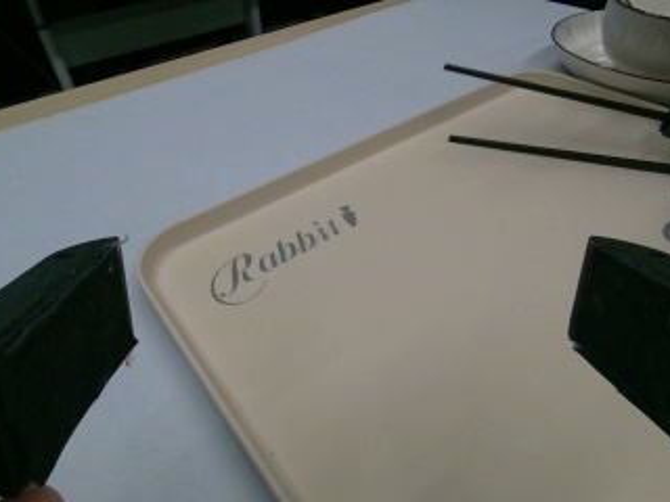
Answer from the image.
The z-distance from the camera to pixel 99,203 is 294 mm.
Measured from the camera, the farther of pixel 321,47 and pixel 591,341 is pixel 321,47.
Checking pixel 193,323 against pixel 547,103, the farther from the camera turns out to be pixel 547,103.
